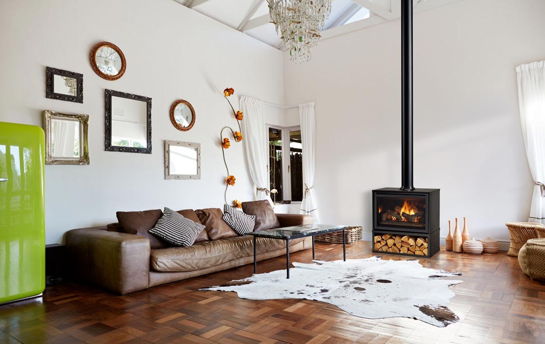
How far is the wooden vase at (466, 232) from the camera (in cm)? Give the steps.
Edges: (463, 217), (466, 240)
True span: about 32.1 cm
Apparent span = sqrt((466 - 463)^2 + (240 - 217)^2) = 23 px
Focal length: about 390 px
Depth = focal length * true span / apparent span = 390 * 32.1 / 23 = 544.3 cm
